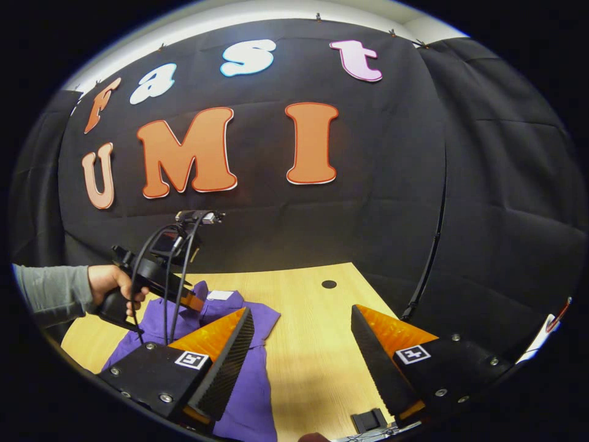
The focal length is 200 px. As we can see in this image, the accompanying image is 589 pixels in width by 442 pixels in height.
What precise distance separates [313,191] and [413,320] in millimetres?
977

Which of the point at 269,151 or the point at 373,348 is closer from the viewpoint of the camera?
the point at 373,348

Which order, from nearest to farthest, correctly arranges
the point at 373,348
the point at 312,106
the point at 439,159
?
the point at 373,348 → the point at 312,106 → the point at 439,159

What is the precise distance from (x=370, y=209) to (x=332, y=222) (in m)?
0.150

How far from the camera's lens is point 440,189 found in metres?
0.626

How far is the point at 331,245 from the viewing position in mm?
738

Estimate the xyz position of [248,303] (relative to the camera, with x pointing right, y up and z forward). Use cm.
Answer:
(-14.3, -28.6, 54.5)

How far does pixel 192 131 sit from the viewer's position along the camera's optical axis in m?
0.486

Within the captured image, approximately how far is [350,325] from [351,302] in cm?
10.4

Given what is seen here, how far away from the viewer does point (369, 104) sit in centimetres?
50.4

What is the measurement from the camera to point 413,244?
0.724 metres

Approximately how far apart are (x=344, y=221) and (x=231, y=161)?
0.447 metres

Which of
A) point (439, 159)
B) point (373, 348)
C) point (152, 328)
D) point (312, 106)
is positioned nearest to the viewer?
point (373, 348)

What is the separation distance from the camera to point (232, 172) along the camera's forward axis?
0.566 m

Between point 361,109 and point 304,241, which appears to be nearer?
point 361,109

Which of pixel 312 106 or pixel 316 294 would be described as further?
pixel 316 294

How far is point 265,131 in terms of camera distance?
520mm

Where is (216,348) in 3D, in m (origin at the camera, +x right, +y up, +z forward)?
(-0.044, -0.080, 0.081)

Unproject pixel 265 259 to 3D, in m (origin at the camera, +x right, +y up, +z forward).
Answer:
(-0.109, -0.166, 0.737)

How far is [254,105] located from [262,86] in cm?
7.9

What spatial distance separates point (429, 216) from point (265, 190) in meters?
0.653

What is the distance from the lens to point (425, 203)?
65.3 centimetres

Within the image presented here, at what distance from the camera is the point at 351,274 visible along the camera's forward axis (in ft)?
2.330
